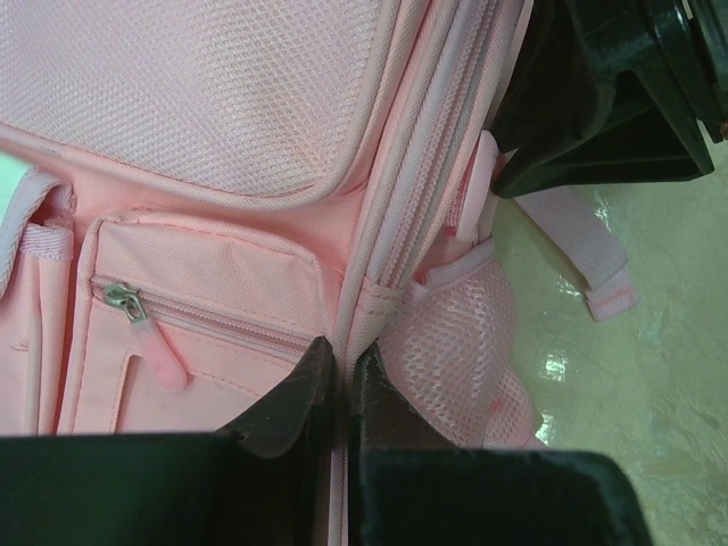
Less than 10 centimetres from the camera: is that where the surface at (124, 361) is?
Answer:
No
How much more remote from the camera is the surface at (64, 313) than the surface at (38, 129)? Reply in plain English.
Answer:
Estimated 3.3 centimetres.
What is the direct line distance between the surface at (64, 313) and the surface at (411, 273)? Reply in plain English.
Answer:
It's about 15.1 centimetres.
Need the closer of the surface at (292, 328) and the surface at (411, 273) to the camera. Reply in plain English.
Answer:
The surface at (411, 273) is closer.
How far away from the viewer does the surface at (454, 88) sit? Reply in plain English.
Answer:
The depth is 11.9 centimetres.
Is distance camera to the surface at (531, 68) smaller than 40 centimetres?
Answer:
Yes
